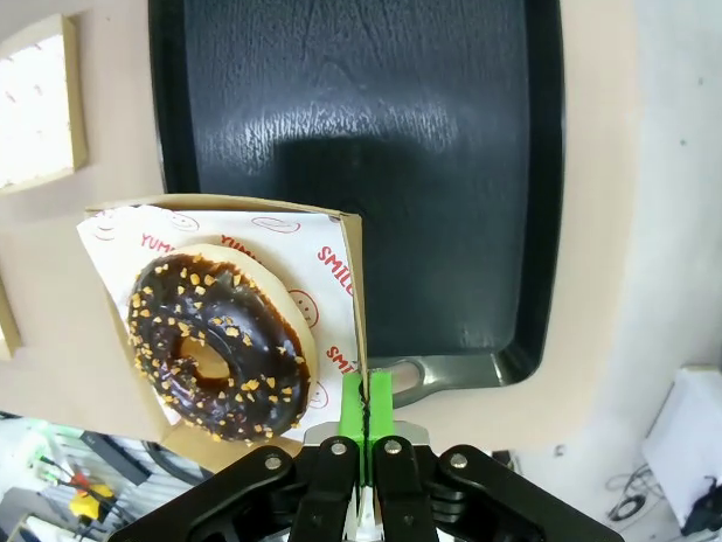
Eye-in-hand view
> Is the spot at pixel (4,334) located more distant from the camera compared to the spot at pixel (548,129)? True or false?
True
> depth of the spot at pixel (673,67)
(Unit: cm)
93.2
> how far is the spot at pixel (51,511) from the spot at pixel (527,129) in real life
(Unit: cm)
132.4
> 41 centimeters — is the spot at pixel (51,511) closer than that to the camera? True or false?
False
